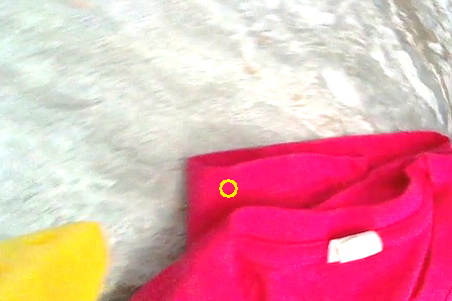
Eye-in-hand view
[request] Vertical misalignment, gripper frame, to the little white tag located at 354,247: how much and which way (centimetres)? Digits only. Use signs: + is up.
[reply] -9.6
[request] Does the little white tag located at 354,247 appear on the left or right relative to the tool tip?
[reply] right
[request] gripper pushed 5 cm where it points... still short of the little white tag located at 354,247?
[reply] Yes
